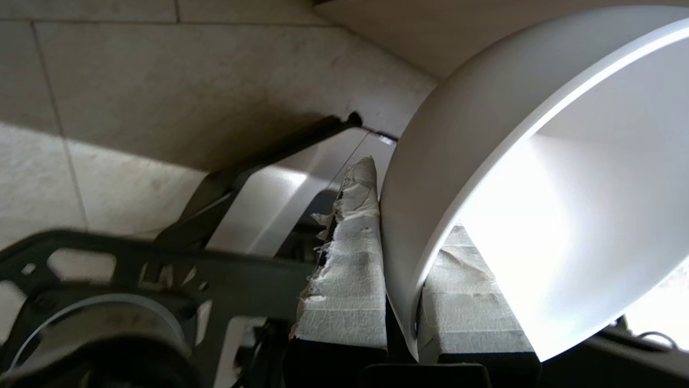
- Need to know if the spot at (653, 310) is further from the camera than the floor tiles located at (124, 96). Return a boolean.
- true
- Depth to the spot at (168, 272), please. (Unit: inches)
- 10.8 in
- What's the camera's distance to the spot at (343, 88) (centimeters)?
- 74.2 cm
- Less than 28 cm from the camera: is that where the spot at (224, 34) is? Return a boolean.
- false
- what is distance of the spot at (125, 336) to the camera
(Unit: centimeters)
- 19.3 cm
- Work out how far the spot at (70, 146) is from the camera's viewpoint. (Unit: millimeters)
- 616 mm
